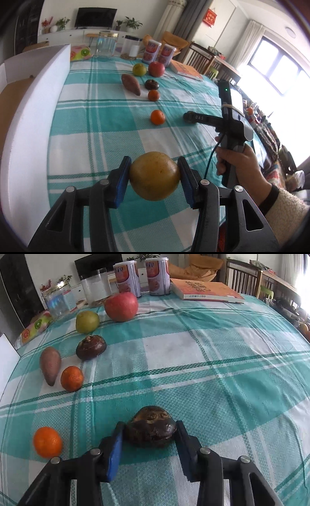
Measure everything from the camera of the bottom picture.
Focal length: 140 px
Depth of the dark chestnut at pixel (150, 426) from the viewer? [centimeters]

~9.9 cm

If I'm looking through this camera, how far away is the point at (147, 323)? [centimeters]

~24.1 cm

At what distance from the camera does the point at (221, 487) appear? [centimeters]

~4.4 cm

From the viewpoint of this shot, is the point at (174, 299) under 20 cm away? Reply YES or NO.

NO

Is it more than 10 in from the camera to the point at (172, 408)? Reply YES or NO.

NO

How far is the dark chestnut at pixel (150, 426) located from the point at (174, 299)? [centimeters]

~33.7 cm

